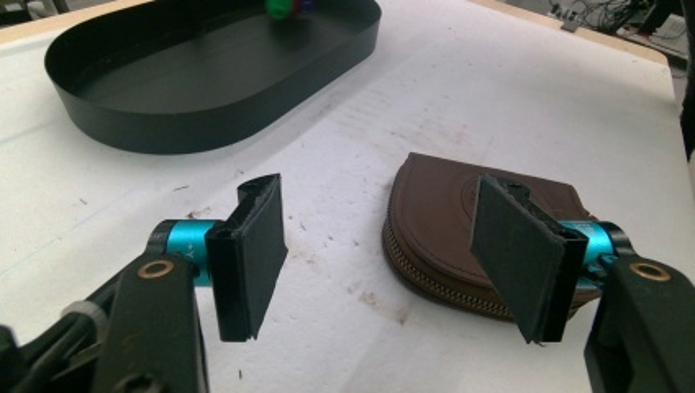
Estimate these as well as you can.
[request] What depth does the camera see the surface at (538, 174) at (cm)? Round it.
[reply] 25
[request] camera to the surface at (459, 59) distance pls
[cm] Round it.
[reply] 36
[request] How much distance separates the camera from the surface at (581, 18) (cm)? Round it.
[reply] 237
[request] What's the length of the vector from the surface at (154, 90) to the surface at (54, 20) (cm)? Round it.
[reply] 16
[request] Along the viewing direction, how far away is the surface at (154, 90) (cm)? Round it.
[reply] 26
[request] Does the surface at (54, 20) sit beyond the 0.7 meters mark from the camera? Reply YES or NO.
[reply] NO
